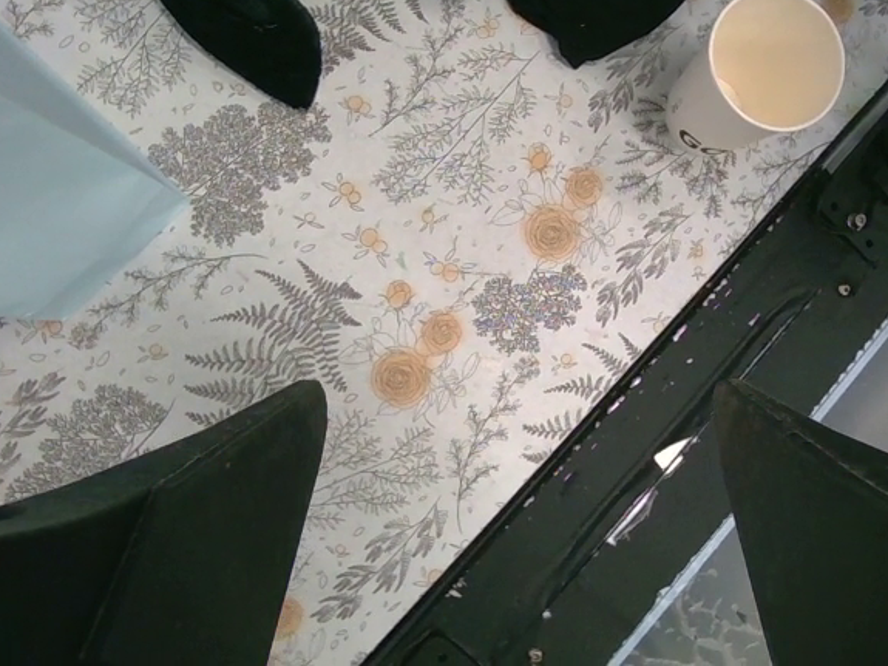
The side of the gripper that the pale blue bag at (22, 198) is on is the left.
The axial distance from the jaws to the pale blue bag is 143 mm.
